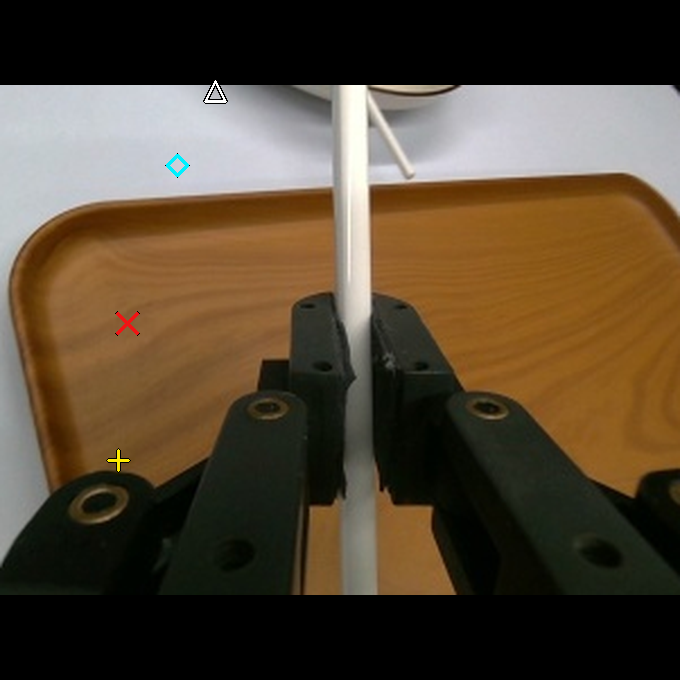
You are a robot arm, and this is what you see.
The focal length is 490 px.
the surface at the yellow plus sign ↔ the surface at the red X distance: 0.04 m
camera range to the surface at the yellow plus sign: 0.13 m
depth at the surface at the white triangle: 0.22 m
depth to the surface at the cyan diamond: 0.19 m
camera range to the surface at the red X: 0.15 m
